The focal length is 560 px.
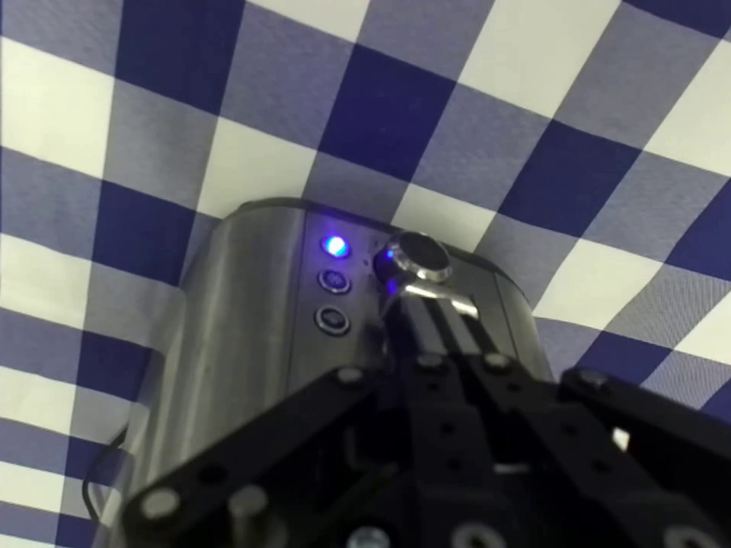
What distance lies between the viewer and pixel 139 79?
0.193 meters

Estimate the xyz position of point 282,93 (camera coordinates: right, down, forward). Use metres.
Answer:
(-0.030, -0.065, 0.198)

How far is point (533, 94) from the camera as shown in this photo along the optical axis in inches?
7.98

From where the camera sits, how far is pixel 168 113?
200mm

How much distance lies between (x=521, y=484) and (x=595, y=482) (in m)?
0.013

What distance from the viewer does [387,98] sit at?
201mm

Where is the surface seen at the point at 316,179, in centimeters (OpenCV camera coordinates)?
(-1.9, -3.7, 21.8)

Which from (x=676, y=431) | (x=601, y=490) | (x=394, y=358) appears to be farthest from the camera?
(x=394, y=358)

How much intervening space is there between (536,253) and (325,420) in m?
0.161

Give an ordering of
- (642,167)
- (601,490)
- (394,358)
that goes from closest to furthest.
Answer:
(601,490), (394,358), (642,167)

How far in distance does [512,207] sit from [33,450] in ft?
0.957

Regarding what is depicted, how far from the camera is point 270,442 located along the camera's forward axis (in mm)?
98

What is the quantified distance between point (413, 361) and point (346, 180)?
0.348 ft

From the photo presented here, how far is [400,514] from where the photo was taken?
0.087m

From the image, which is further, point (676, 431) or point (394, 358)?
point (394, 358)

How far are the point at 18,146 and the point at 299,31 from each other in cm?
11.6

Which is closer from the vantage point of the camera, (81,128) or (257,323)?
(257,323)

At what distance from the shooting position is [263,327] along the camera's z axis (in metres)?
0.164

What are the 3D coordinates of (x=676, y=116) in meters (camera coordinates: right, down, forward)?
(0.111, -0.057, 0.209)

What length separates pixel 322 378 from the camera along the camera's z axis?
120 mm

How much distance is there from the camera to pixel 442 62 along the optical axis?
0.195m

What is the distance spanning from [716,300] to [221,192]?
220 mm

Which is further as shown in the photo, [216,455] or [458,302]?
[458,302]
